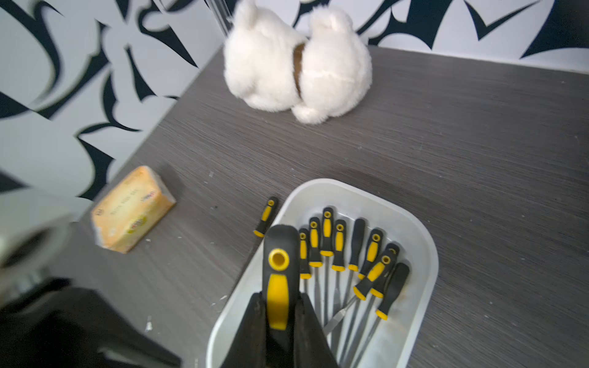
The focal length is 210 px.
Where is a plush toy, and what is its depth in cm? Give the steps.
Position in the image: (285, 70)
Opposite edges: (224, 56), (371, 70)
Size in the image = sqrt((371 - 224)^2 + (70 - 56)^2) = 148 px
Actual size ≈ 22.2 cm
Depth = focal length * actual size / size in the image = 210 * 22.2 / 148 = 31.5 cm
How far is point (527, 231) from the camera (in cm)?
23.1
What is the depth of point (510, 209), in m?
0.244
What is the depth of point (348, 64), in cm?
27.7
